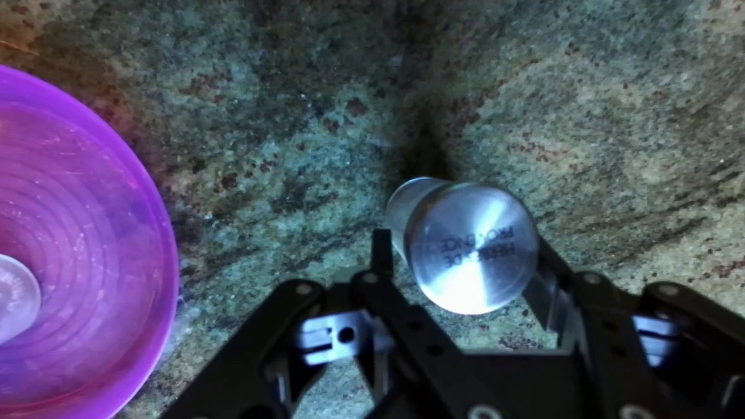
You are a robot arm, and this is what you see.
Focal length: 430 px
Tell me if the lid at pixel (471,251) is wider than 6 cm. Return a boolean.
False
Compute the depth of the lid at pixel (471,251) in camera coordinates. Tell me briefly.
13.8 cm, roughly.
